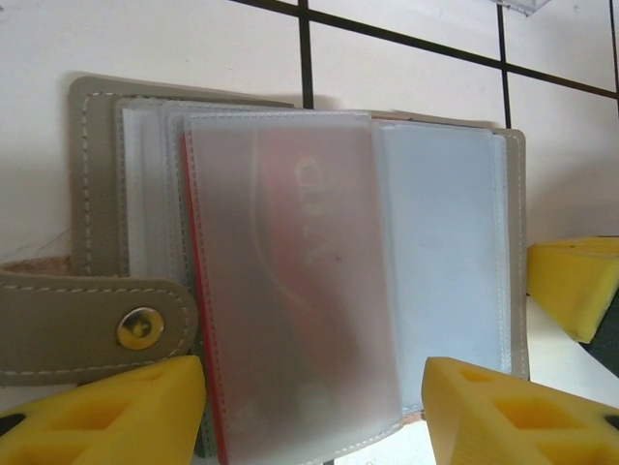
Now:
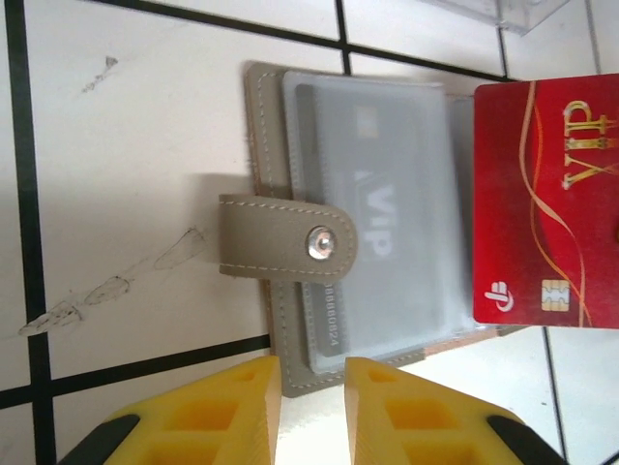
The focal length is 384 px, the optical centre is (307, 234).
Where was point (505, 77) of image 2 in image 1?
[504, 61]
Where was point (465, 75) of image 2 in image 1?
[460, 58]
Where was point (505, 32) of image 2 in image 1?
[505, 10]
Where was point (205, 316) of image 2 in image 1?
hidden
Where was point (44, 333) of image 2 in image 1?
out of view
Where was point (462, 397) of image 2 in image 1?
on the gripper
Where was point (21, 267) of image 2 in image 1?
out of view
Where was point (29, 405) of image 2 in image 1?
out of view
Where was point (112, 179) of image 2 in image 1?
out of view
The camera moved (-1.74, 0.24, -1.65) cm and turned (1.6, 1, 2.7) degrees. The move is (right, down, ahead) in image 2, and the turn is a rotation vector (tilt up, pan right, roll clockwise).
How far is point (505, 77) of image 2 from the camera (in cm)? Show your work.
Match in image 1: (504, 61)
Lens distortion: small
Without the rotation = (504, 61) rotated by (-1.6, -1, -2.7) degrees = (485, 66)
Parallax in x = 485 - 505 = -20 px
Pixels from centre = 485 - 307 = 178 px
Depth = (focal length × move right - pixels from centre × move ahead) / parallax = (384 × (-1.74) - 178 × (-1.65)) / (-20) = (-668.16 - (-293.7)) / (-20) = -374.46 / (-20) = 18.7 cm
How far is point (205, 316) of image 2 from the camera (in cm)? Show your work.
Match in image 1: hidden, so can't triangulate
Estimated depth ≈ 10.7 cm
